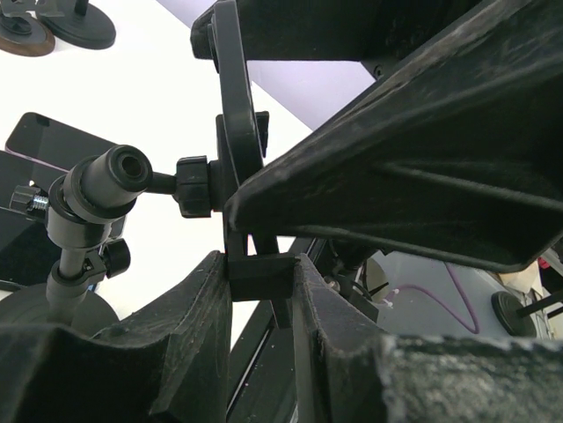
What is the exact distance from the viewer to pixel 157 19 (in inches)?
28.90

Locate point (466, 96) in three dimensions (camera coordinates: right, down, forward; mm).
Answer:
(35, -22, 73)

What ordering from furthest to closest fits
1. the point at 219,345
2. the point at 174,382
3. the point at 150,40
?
the point at 150,40 > the point at 219,345 > the point at 174,382

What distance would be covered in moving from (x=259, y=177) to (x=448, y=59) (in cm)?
4.5

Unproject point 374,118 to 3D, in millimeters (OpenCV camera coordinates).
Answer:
(19, -19, 79)

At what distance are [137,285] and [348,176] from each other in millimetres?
359

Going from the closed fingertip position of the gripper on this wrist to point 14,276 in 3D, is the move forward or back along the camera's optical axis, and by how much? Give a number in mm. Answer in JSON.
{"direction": "forward", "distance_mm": 179}

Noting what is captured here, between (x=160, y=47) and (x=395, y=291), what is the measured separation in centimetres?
59.3

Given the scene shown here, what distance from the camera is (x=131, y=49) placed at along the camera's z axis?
2.071ft

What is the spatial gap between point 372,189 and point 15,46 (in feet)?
1.910

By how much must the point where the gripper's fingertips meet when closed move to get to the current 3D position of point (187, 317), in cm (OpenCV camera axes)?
(-1.3, 0.5, -6.7)

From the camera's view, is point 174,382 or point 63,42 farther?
point 63,42

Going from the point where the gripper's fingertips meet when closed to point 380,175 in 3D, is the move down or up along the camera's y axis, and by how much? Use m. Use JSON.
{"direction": "up", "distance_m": 0.026}

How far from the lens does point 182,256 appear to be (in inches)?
17.57

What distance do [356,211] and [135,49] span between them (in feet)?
2.178

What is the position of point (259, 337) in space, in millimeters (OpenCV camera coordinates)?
(-25, 146, 440)

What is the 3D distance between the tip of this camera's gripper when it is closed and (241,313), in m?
0.316

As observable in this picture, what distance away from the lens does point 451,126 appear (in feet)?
0.256

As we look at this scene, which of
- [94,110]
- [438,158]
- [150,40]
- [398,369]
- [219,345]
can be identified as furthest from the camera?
[150,40]

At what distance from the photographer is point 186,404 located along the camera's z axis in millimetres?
72

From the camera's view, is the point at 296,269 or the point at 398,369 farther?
the point at 296,269

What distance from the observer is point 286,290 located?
13.5 centimetres

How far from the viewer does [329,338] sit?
68 mm

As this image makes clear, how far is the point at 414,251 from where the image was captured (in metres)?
0.102

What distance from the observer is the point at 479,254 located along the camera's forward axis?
10.2 centimetres

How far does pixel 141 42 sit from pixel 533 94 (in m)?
0.707

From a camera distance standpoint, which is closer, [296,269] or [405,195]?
[405,195]
